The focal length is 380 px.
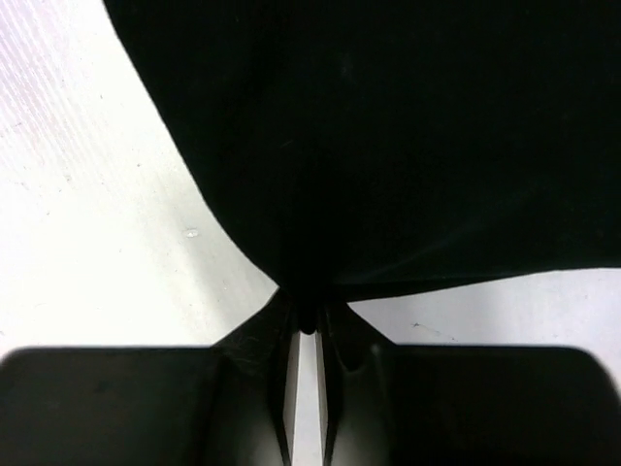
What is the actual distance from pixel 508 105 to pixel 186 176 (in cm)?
10.9

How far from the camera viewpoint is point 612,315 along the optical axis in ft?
0.496

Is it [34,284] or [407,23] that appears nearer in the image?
[407,23]

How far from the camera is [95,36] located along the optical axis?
11.6 centimetres

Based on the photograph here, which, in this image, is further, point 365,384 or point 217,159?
point 217,159

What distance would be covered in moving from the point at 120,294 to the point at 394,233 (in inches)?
4.44

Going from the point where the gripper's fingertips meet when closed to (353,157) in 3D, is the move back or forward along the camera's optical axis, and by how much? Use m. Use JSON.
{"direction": "back", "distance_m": 0.022}

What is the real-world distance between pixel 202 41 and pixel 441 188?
8.9cm

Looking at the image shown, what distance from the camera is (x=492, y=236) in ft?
0.440

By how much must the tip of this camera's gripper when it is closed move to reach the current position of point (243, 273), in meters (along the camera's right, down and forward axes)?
(-0.025, -0.004, 0.001)

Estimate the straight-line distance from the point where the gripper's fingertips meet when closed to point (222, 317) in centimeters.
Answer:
4.0

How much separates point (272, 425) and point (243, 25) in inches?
4.21

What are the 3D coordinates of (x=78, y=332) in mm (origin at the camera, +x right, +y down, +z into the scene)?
(-101, 45, 167)

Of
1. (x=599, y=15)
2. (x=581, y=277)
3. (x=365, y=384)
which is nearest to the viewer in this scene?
(x=365, y=384)

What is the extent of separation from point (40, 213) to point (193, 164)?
0.065 metres

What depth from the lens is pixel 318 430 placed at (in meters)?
0.186

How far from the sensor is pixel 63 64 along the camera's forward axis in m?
0.120

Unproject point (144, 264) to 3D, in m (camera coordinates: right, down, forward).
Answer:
(-0.064, 0.013, 0.150)

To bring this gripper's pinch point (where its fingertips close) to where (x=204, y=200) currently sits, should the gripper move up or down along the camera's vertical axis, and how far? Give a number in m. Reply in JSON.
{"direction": "up", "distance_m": 0.032}

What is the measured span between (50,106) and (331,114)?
93 millimetres

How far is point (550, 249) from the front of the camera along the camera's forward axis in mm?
136

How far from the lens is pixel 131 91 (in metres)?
0.123

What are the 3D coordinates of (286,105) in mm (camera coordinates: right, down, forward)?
(-7, -41, 123)

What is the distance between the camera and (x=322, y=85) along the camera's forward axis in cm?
12.0

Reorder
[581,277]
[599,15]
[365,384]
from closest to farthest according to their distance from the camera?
[365,384] < [599,15] < [581,277]

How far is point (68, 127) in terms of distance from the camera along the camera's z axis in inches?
5.06

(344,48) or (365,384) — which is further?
(344,48)
